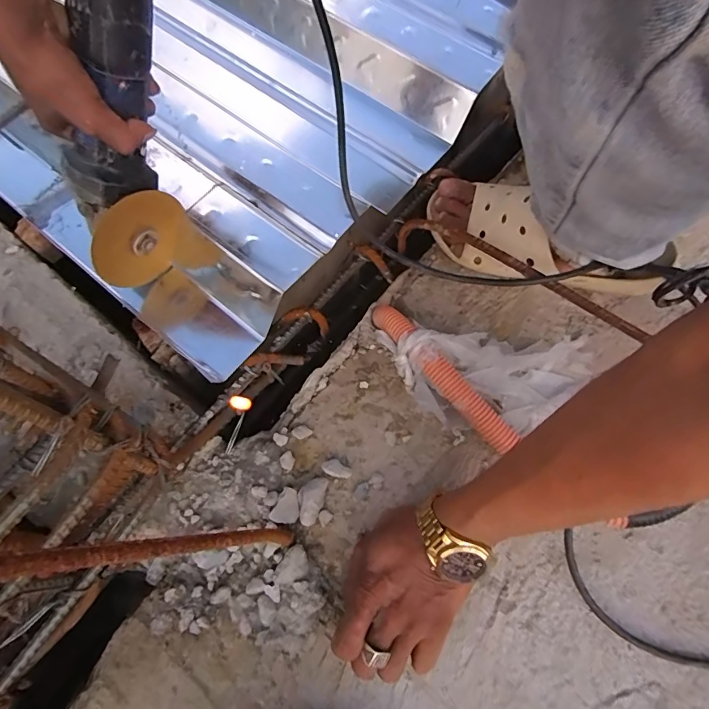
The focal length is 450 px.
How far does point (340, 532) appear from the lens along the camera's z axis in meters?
0.398

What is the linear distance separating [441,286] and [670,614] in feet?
1.161

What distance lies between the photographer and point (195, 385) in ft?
1.721

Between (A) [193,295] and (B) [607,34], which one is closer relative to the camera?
(B) [607,34]

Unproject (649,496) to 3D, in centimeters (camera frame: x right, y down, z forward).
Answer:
(13.5, 6.5, 20.4)

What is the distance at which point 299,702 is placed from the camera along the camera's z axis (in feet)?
1.154

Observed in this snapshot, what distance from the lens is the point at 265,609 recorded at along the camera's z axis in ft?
1.200

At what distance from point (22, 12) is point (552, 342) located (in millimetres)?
498

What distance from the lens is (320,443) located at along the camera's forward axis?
16.93 inches

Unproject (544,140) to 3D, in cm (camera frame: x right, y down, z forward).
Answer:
(9.2, -10.4, 21.6)

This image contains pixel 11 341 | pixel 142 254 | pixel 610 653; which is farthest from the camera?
pixel 142 254

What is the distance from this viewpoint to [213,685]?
14.13 inches

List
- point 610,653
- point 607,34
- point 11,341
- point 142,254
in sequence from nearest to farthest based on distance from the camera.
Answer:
point 607,34 < point 11,341 < point 610,653 < point 142,254

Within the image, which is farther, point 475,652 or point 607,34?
point 475,652

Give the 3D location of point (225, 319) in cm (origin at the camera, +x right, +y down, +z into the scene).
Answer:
(-18.5, -5.0, 63.7)

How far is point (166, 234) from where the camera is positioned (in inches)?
17.68

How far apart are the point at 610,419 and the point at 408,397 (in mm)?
235

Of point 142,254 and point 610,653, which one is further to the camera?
point 142,254

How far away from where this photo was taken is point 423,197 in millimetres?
536

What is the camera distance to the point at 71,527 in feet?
0.934

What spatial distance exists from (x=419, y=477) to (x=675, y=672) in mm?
243

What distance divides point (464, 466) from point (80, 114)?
0.426 m

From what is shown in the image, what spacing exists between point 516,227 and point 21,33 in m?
0.423
